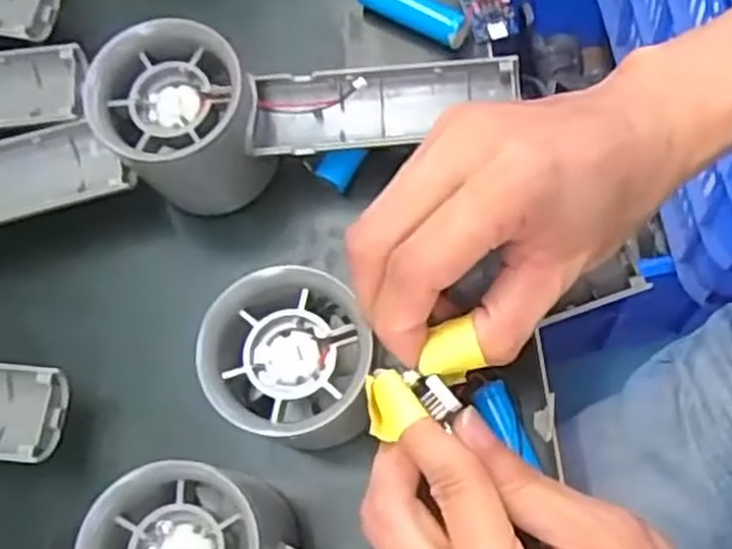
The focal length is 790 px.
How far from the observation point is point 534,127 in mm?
239

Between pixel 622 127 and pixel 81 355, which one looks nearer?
pixel 622 127

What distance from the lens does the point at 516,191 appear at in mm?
224

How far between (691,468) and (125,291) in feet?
1.009

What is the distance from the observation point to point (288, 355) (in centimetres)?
28.0

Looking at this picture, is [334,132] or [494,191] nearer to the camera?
[494,191]

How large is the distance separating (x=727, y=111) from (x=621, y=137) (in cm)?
5.2

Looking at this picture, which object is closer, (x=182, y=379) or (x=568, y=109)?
(x=568, y=109)

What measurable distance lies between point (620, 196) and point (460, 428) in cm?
9.1

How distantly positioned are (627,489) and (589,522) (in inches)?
8.43

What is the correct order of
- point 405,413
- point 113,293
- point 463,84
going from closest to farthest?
point 405,413 < point 463,84 < point 113,293

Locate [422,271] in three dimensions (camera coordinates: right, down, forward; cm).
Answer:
(1.7, -0.1, 23.3)

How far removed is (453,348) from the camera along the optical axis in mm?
254

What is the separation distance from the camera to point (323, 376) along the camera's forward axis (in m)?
0.274

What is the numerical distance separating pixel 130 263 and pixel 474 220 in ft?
0.615

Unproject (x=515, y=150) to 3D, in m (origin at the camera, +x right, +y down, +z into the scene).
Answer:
(0.044, -0.036, 0.227)

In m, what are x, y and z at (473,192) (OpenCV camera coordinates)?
(0.032, -0.024, 0.229)

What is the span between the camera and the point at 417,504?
0.241 m

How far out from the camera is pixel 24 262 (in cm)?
36.4

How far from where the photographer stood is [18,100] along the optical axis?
0.356 metres

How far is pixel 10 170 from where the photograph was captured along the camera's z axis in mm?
345

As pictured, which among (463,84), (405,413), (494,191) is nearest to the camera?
(494,191)
